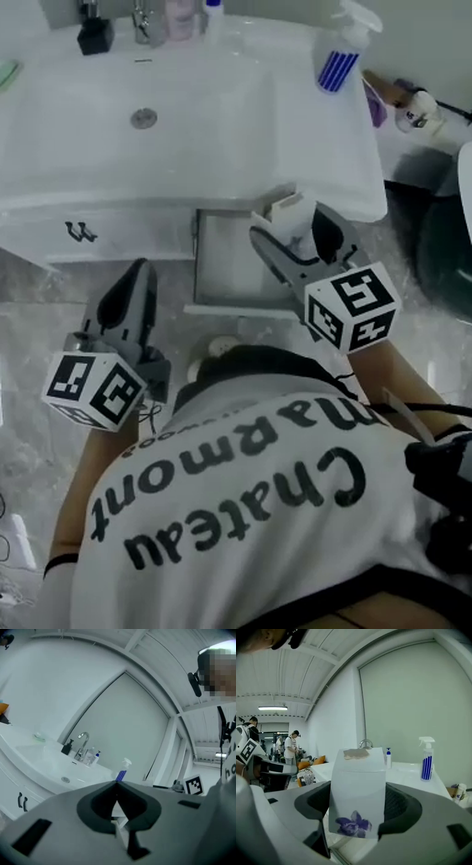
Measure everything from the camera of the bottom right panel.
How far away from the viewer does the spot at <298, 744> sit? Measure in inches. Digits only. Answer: 131.9
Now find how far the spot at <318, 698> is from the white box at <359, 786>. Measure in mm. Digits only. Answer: 2962
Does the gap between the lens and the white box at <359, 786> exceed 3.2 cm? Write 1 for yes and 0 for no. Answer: 1
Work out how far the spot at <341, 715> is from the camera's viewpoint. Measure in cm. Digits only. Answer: 111.6
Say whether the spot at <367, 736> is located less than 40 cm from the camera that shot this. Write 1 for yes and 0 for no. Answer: 0
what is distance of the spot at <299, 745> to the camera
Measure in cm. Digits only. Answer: 336.9
